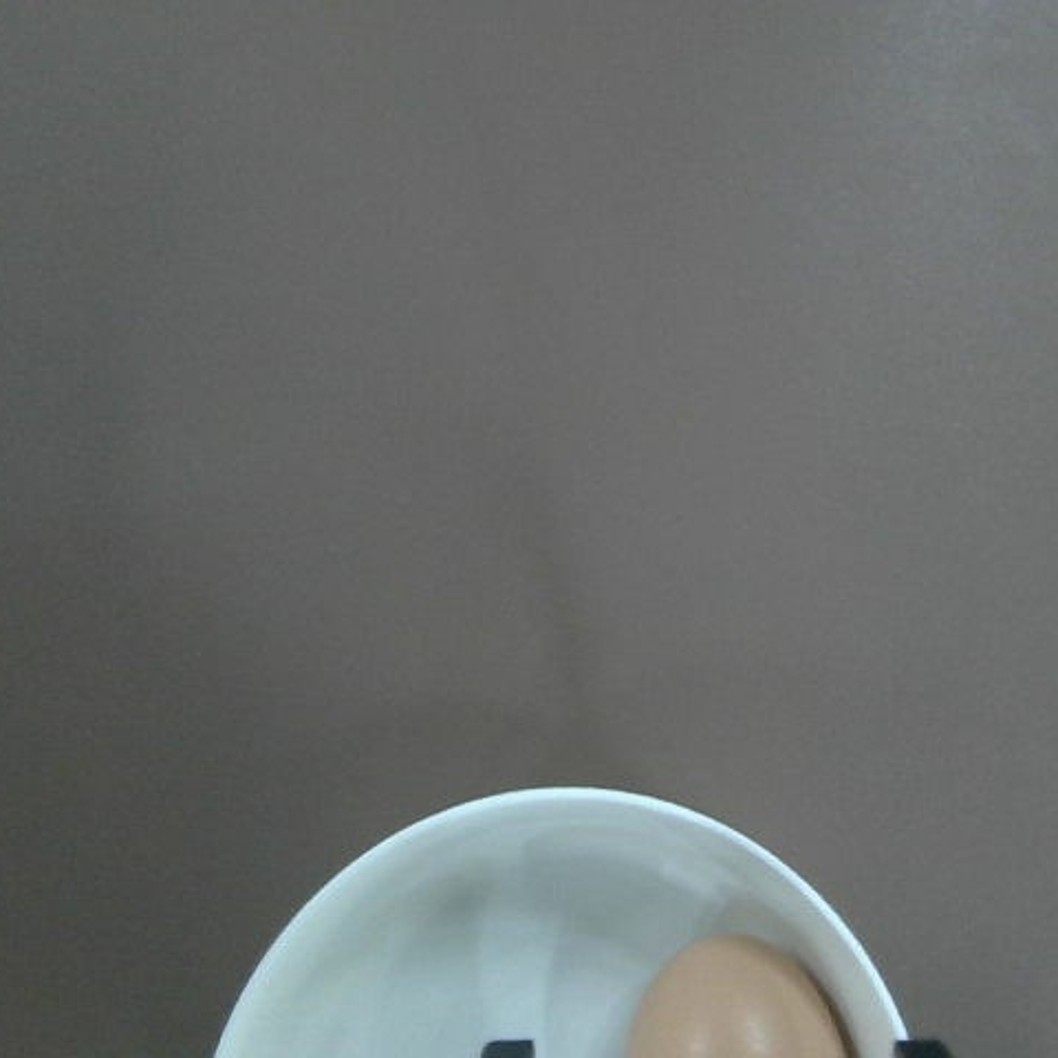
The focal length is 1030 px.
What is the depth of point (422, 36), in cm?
24.9
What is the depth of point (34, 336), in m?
0.23
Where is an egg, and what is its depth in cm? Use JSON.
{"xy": [730, 1003], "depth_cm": 18.1}
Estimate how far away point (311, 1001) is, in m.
0.18
